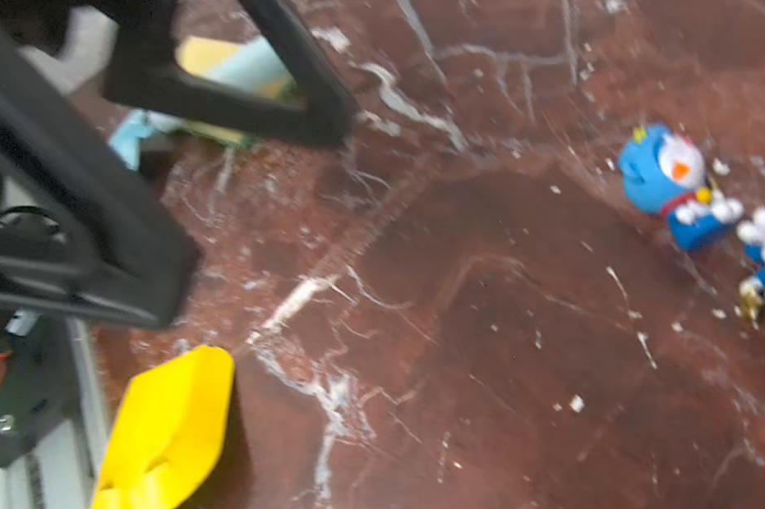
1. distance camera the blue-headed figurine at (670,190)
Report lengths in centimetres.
21.0 cm.
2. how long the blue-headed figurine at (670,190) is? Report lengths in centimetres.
4.8 cm.
